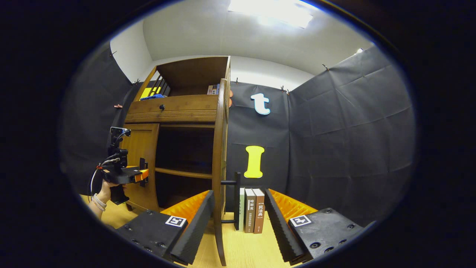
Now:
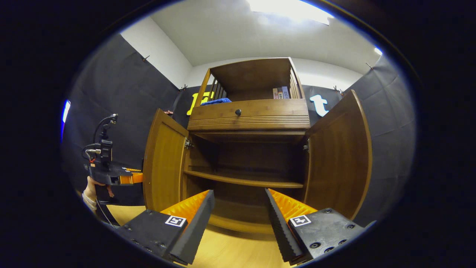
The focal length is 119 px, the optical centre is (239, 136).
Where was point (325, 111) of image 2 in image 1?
[266, 109]
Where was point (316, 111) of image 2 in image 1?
[255, 108]
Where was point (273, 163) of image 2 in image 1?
[203, 156]
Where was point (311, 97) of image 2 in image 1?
[252, 95]
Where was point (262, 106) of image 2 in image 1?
[183, 101]
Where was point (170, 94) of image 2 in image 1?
[123, 88]
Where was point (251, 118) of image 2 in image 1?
[172, 112]
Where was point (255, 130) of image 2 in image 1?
[173, 123]
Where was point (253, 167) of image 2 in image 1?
[185, 160]
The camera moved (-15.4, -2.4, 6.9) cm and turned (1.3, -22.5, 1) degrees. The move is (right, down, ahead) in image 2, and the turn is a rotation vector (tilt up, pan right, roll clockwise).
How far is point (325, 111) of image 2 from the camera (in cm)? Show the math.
Match in image 1: (266, 109)
Lens distortion: too large to triangulate
Estimated depth ≈ 91.5 cm
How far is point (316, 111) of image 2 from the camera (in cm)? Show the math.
Match in image 1: (255, 108)
Lens distortion: too large to triangulate
Estimated depth ≈ 94.7 cm
